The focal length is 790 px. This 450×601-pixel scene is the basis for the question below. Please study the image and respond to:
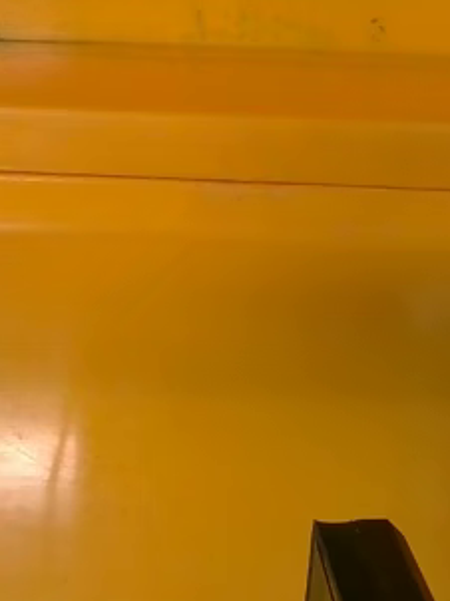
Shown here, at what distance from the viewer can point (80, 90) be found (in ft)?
0.599

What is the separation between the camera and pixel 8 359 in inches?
10.48

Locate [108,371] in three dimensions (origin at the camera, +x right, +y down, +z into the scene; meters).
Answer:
(-0.040, 0.024, 0.271)

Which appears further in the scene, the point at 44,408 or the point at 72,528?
the point at 72,528

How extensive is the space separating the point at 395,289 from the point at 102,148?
0.130 metres

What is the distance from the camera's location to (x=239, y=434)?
28.8 cm

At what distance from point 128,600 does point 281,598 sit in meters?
0.059

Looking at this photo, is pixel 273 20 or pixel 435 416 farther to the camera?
pixel 435 416

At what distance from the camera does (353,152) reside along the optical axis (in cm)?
17.5

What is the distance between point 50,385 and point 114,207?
113 mm

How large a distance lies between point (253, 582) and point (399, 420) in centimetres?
8.7

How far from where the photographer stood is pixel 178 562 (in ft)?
1.025

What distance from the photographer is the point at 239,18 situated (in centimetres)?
22.1

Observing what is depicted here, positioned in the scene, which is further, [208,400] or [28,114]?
[208,400]

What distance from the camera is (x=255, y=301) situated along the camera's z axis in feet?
0.866

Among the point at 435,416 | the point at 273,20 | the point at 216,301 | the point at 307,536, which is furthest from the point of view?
the point at 307,536

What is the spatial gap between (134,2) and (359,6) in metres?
0.065

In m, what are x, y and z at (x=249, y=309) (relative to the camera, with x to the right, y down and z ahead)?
(0.008, 0.002, 0.265)

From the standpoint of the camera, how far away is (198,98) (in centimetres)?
18.3

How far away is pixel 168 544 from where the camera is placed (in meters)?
0.308

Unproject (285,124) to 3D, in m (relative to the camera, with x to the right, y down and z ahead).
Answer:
(0.013, -0.039, 0.171)

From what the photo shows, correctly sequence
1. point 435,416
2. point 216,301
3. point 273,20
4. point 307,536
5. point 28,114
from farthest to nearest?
1. point 307,536
2. point 435,416
3. point 216,301
4. point 273,20
5. point 28,114

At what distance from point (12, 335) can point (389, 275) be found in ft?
0.414
